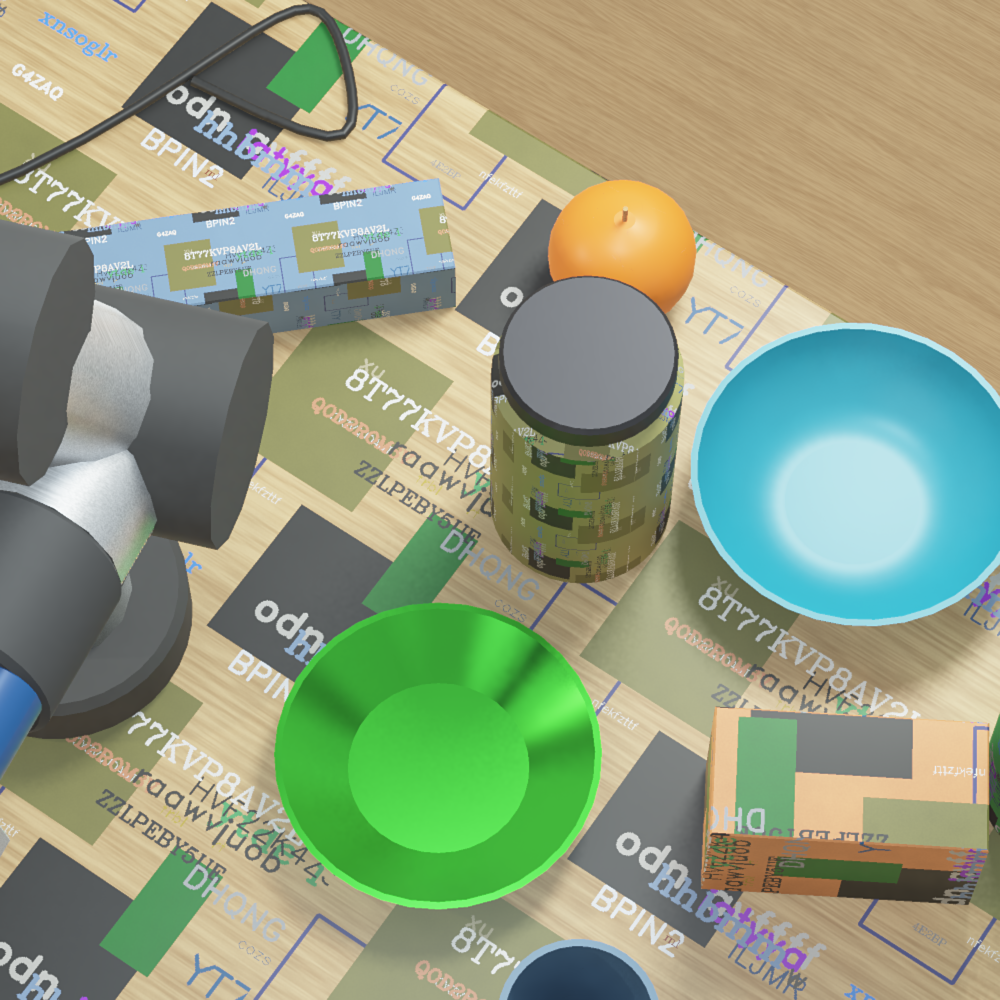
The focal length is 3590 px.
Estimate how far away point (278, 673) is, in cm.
162.0
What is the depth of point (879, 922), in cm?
157.1
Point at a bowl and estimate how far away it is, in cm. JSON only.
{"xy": [853, 474], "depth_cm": 166.0}
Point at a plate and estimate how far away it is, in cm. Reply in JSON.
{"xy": [438, 755], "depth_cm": 159.9}
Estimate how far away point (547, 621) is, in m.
1.632
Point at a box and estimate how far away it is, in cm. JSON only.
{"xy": [845, 805], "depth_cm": 151.9}
